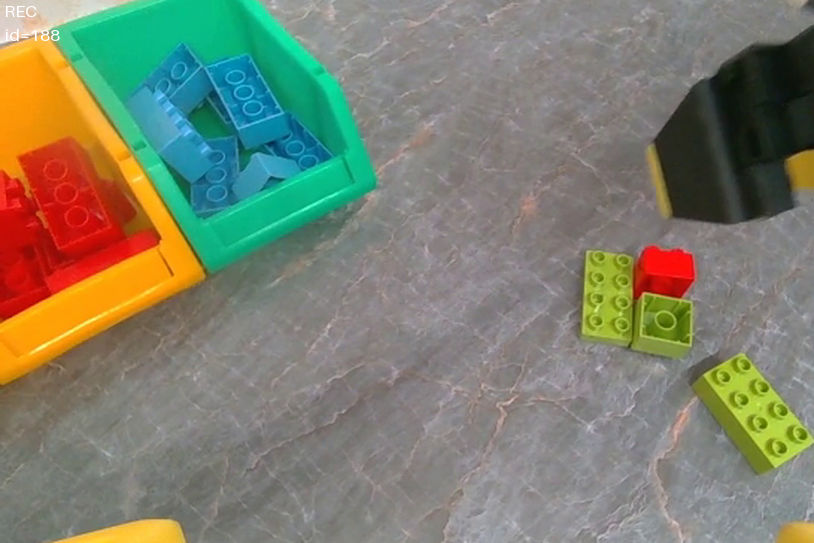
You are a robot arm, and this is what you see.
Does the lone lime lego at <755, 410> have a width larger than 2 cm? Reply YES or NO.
YES.

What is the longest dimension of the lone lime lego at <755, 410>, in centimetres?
Approximately 6.4 cm.

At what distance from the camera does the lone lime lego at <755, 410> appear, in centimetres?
Approximately 33.6 cm.

